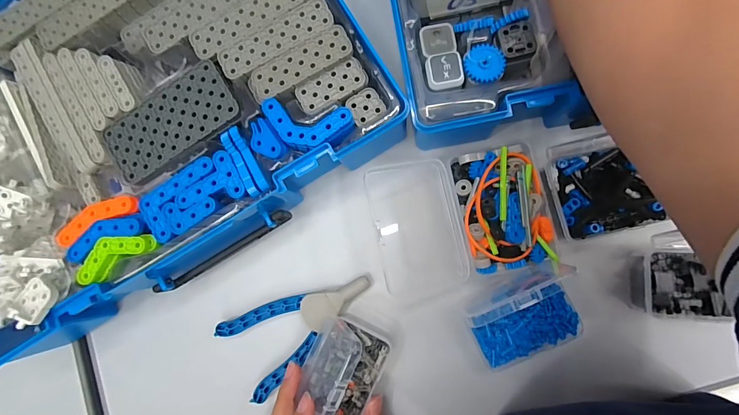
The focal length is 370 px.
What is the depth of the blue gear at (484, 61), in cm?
24.8
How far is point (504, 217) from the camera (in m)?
0.271
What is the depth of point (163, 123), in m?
0.270
